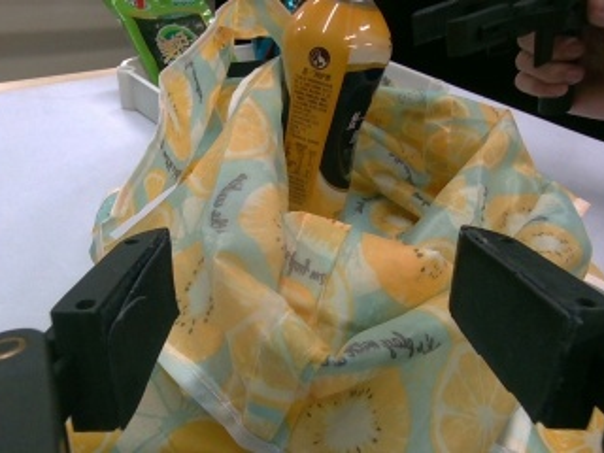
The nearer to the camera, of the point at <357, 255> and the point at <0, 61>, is the point at <357, 255>.
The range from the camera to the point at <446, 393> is 0.135 m.
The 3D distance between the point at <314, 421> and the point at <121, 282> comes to 0.075 m.
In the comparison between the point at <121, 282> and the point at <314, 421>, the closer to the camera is the point at <121, 282>.
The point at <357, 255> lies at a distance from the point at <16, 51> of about 1.574 m.
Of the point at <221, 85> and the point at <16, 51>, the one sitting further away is the point at <16, 51>.
